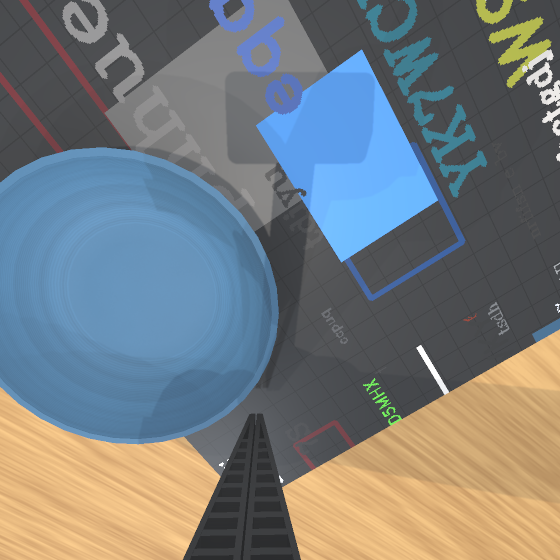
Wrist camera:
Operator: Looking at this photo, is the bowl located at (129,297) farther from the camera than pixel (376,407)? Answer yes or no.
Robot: No
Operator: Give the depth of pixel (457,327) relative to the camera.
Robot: 18.7 cm
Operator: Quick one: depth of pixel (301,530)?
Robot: 22.3 cm
